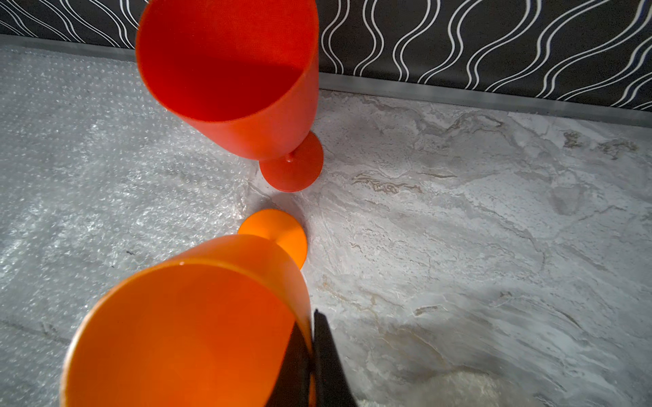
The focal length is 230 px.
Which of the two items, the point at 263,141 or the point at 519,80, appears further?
the point at 519,80

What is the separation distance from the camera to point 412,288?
0.766 ft

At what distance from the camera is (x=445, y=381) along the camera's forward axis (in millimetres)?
219

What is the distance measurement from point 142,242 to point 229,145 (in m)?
0.213

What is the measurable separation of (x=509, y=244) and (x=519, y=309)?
0.059m

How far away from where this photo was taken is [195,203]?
10.18 inches

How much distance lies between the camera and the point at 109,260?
0.252m

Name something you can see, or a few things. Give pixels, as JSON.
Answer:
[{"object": "red wine glass", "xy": [226, 77]}]

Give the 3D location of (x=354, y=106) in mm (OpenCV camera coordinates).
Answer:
(43, -104, 272)

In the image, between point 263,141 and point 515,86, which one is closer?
point 263,141

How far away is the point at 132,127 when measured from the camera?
277 millimetres

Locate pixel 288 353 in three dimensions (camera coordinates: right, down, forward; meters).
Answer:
(-0.009, 0.045, 0.072)

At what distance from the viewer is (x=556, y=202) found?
24.3cm

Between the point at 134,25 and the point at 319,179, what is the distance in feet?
0.947

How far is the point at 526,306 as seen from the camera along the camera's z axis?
0.226 metres

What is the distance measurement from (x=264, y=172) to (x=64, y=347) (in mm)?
271

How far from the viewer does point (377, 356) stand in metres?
0.225

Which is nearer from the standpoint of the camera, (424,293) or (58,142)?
(424,293)
